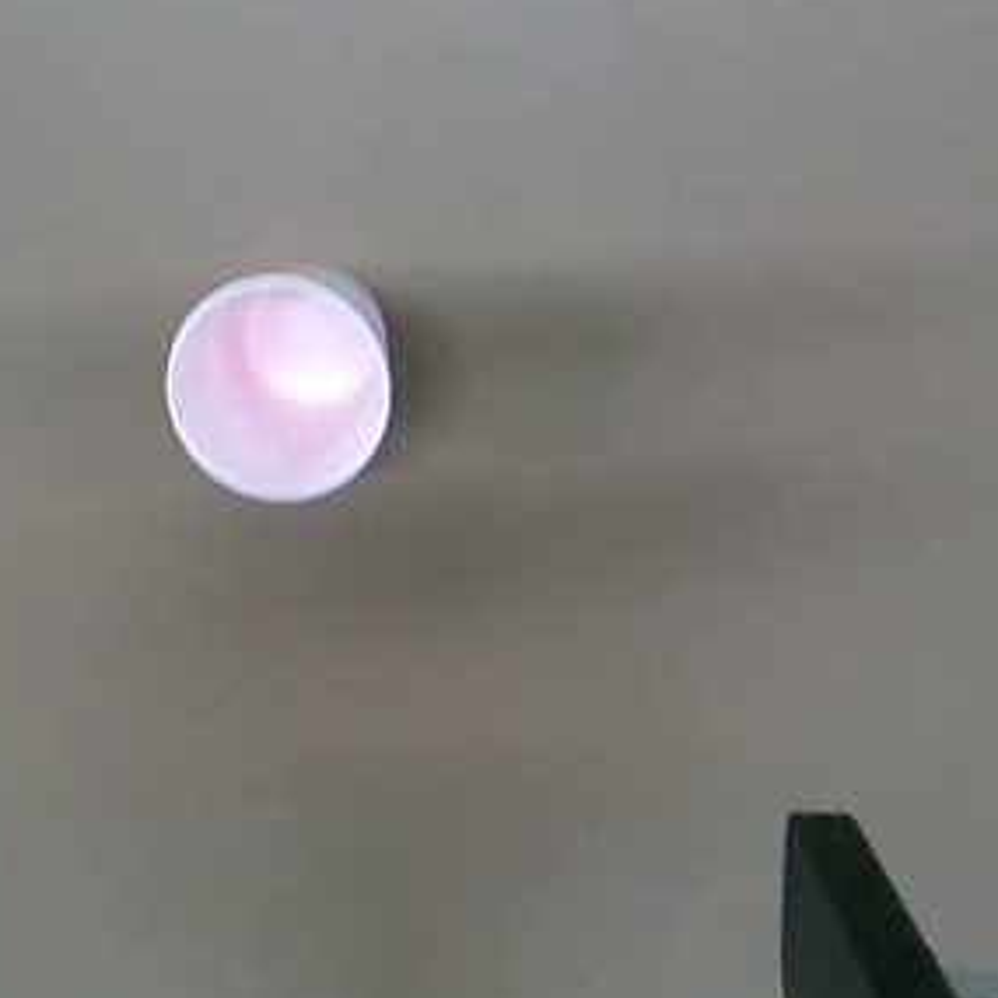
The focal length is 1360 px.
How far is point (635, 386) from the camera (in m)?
0.535
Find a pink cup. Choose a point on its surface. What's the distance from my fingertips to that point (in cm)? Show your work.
Where the fingertips would meet: pixel (391, 843), depth ~ 16.4 cm
Pink cup: pixel (274, 383), depth ~ 53.2 cm
Ahead = object depth - fingertip depth = 53.2 - 16.4 = 36.8 cm
Right of the fingertips ~ -6.9 cm
Down from the fingertips ~ -4.2 cm
Distance = sqrt(ahead**2 + right**2 + down**2) = sqrt(36.8**2 + (-6.9)**2 + (-4.2)**2) = 37.7 cm
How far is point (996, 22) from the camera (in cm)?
50.1
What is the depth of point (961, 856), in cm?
57.8
